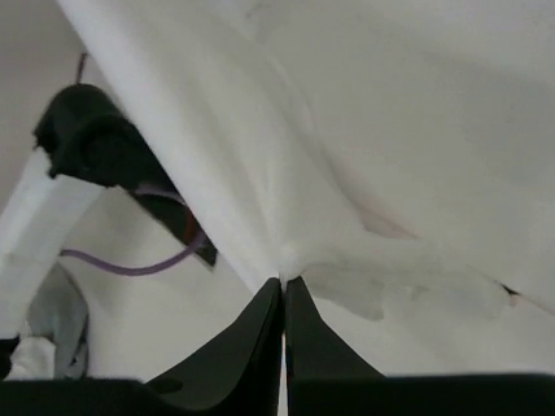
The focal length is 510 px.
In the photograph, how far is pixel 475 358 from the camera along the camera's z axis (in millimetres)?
317

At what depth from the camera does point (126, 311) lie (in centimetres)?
63.1

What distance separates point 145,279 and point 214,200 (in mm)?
446

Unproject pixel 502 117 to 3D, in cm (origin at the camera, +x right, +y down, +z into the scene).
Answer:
(14.4, -5.8, 32.0)

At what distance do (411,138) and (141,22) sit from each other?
0.221 meters

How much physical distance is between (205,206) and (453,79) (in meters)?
0.234

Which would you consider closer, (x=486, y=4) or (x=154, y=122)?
(x=154, y=122)

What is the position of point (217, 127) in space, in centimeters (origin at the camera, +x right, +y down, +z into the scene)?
(-2.2, -3.0, 19.3)

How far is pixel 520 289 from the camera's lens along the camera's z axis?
1.003 ft

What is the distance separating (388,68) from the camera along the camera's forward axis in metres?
0.384

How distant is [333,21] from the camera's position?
16.73 inches

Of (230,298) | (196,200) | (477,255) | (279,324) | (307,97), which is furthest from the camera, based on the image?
(230,298)

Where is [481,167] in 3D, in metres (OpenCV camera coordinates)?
(0.134, -0.026, 0.328)

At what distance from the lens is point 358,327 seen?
15.06 inches

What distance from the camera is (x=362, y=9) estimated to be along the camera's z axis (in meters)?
0.404

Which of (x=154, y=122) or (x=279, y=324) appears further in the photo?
(x=154, y=122)

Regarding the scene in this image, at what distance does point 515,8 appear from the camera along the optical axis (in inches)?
12.47

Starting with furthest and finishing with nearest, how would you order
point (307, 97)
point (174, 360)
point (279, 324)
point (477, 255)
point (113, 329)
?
point (113, 329) → point (174, 360) → point (307, 97) → point (477, 255) → point (279, 324)

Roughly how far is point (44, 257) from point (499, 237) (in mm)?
414

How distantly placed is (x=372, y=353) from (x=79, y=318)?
1.569 ft

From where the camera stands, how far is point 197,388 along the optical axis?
0.238 ft

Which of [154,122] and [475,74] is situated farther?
[475,74]

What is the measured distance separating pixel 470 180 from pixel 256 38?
262 mm
